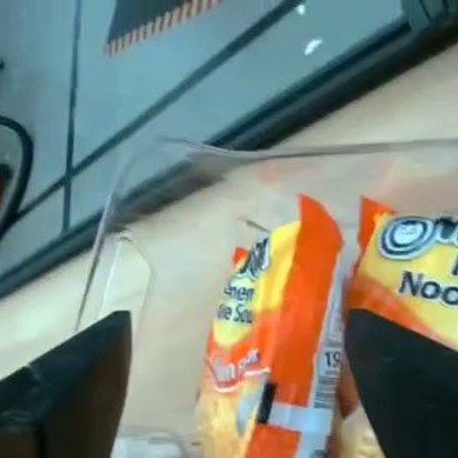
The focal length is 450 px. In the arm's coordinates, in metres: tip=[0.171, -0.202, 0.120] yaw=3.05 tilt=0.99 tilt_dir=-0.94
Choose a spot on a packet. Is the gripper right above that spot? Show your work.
Packet: pixel (266, 393)
Going straight down, the gripper lands at: (308, 338)
Offset right in the picture ≈ -0.014 m
Offset up in the picture ≈ -0.015 m
Picture right, in the arm's axes = (cos(yaw), sin(yaw)) = (cos(3.05), sin(3.05)) = (-0.996, 0.091)
Picture up, in the arm's axes = (-sin(yaw), cos(yaw)) = (-0.091, -0.996)
Move = offset right × picture right + offset up × picture up = -0.014 × (-0.996, 0.091) + (-0.015) × (-0.091, -0.996) = (0.015, 0.014) m
Target = tip + move = (0.171, -0.202) + (0.015, 0.014) = (0.186, -0.188) m
Distance to move = √(0.015² + 0.014²) = 0.021 m
Lined up (within 0.02 m)? 0.021 ≥ 0.02, so no
